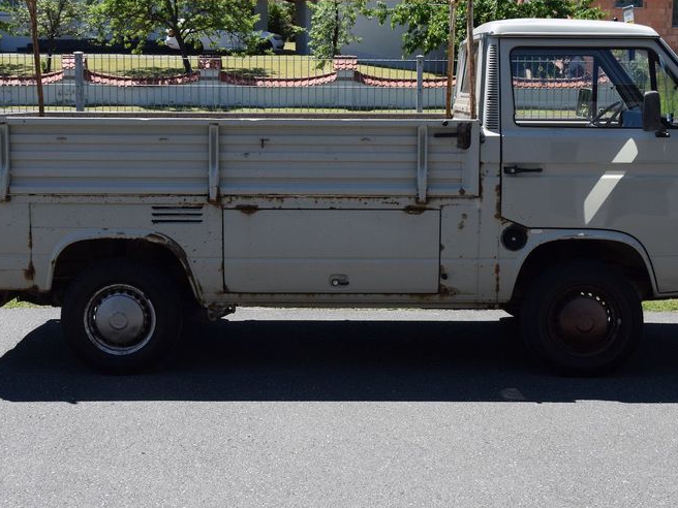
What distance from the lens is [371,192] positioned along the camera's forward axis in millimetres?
7145

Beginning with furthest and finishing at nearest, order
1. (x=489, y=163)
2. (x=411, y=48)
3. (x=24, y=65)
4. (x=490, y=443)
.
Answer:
(x=411, y=48) > (x=24, y=65) > (x=489, y=163) > (x=490, y=443)

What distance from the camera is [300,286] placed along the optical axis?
7.30m

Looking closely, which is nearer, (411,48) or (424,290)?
(424,290)

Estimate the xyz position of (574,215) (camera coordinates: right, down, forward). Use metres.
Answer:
(1.47, -0.24, 7.16)

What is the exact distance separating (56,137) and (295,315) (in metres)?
2.89

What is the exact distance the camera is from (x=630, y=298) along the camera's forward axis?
23.8ft

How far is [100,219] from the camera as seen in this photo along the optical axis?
7229 millimetres

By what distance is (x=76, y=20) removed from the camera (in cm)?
2518

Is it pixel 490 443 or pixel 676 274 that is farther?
pixel 676 274

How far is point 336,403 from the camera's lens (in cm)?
683

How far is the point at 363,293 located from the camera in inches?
288

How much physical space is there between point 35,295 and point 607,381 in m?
3.72

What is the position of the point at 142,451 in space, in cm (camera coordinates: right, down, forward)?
(-100, 101, 589)

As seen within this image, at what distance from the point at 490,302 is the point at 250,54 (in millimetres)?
4275

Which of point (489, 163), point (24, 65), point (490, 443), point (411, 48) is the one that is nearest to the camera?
point (490, 443)

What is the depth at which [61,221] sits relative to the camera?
23.7ft

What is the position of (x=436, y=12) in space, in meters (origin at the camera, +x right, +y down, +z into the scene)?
(1.51, -3.74, 17.73)

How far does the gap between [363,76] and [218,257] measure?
3.07 meters

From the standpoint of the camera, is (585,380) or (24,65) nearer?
(585,380)

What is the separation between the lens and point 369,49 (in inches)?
507

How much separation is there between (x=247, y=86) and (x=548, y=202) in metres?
3.37

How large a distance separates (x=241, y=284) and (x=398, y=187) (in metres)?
1.17
